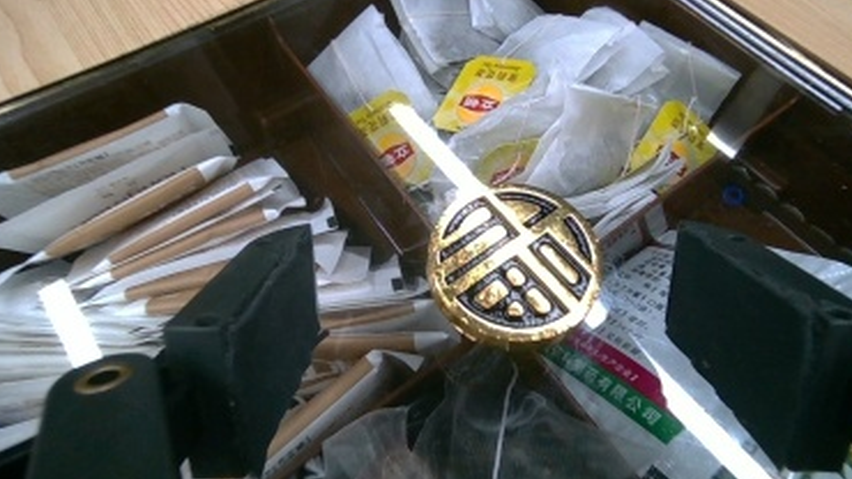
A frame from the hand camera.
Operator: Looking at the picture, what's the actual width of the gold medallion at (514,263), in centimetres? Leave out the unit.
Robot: 3.1
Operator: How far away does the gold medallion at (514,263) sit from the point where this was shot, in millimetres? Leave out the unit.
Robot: 94
